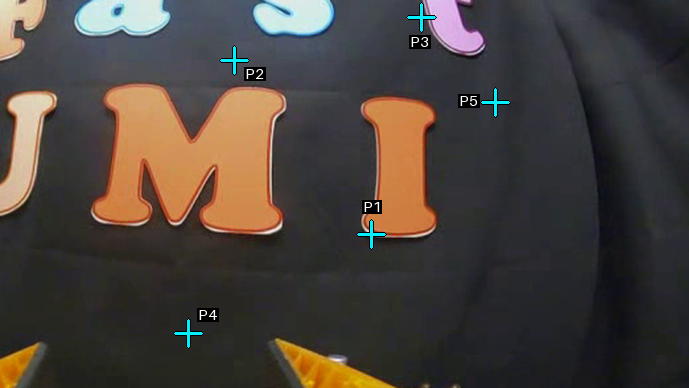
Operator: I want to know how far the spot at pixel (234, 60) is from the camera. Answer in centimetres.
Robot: Approx. 84.0 cm
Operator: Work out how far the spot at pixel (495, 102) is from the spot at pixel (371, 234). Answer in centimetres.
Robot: Approx. 45.7 cm
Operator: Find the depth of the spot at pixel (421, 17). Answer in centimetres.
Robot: Approx. 95.8 cm
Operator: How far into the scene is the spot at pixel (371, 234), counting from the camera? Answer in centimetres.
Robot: Approx. 82.7 cm
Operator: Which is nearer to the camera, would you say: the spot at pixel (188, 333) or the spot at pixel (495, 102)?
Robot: The spot at pixel (188, 333)
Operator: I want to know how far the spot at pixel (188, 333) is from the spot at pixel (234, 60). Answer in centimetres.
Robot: Approx. 63.0 cm
